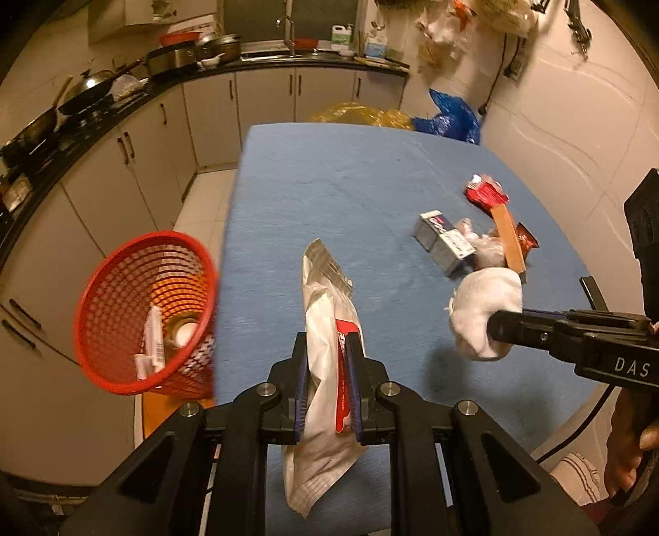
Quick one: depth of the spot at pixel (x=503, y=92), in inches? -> That's 22.2 in.
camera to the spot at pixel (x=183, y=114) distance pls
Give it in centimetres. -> Around 116.0 cm.
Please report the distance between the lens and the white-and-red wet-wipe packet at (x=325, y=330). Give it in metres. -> Looks like 0.106 m.
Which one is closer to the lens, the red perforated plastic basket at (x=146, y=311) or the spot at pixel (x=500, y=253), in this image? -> Closer: the spot at pixel (x=500, y=253)
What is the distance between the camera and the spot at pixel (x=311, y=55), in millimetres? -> It's 1214 mm away.
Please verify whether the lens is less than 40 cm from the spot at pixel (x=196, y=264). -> yes
